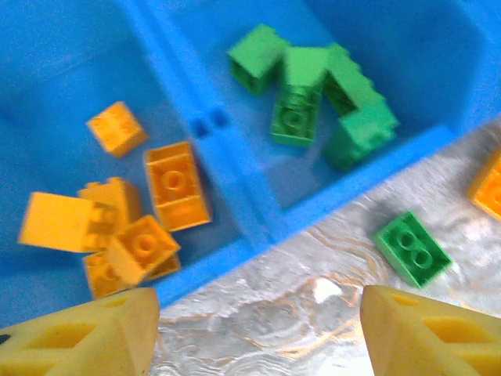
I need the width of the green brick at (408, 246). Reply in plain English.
Roughly 4.8 cm.

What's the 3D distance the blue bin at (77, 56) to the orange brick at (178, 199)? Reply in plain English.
The distance is about 16.7 cm.

